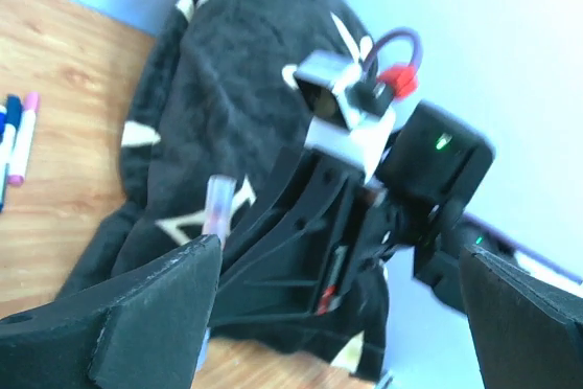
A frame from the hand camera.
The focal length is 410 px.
left or right of the jaws: the frosted marker at 26,131 left
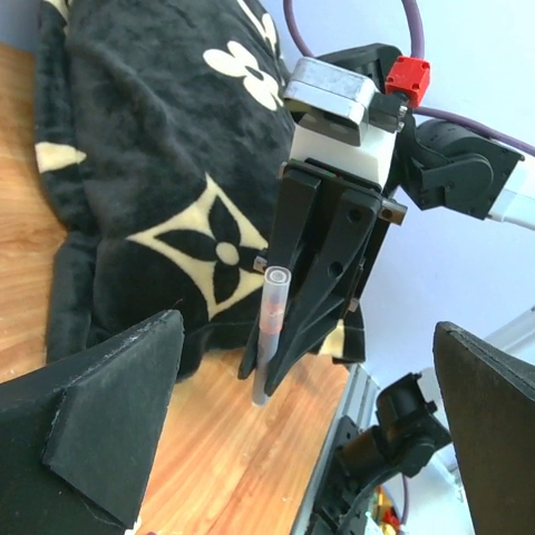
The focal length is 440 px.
left or right of the jaws: the black flowered blanket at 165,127 left
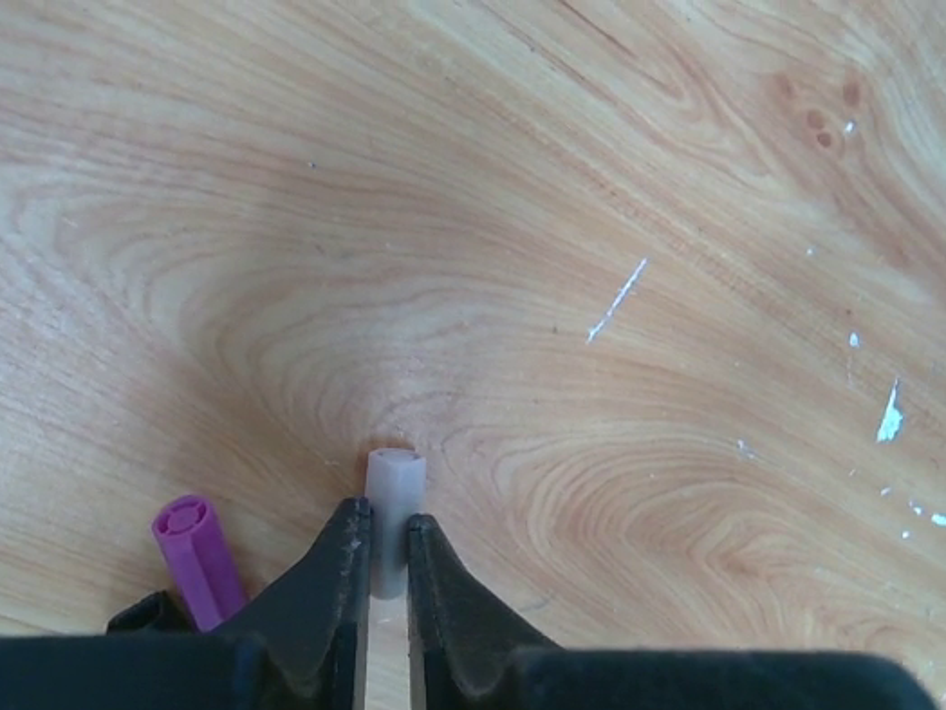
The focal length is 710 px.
left or right of the jaws: the lilac-capped marker left
